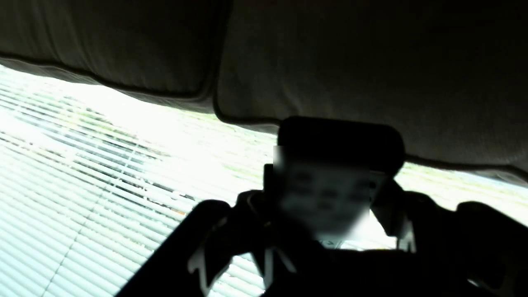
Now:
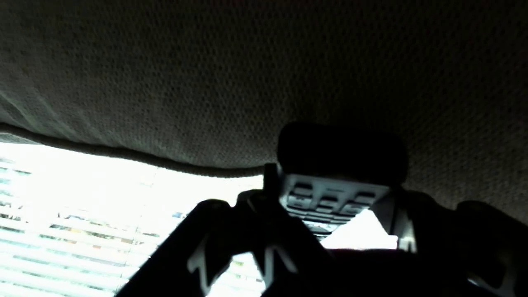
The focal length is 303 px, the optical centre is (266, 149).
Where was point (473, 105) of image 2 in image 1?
out of view
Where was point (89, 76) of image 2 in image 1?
[378, 91]
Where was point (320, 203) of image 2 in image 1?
moved
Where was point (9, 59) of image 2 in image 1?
[319, 78]
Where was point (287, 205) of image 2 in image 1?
moved
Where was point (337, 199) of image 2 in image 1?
moved
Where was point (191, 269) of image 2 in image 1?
on the gripper
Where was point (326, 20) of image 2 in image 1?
out of view
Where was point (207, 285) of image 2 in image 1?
on the gripper
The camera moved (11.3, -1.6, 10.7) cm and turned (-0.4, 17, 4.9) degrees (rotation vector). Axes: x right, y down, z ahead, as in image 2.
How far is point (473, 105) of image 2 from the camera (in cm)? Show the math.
Same point in image 1: out of view, so can't triangulate
Depth by eye ~ 13.1 cm
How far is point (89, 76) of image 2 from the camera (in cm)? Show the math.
Same point in image 1: (378, 91)
Lens distortion: small
Corrected for the turn = (378, 91) rotated by (0.4, -17, -4.9) degrees = (279, 87)
Disparity in x = 279 - 89 = 190 px
Pixels from centre = 279 - 266 = 13 px
Depth = (focal length * move right - pixels from centre * move ahead) / disparity = (303 * 11.3 - 13 * 10.7) / 190 = (3423.9 - 139.1) / 190 = 3284.8 / 190 = 17.3 cm
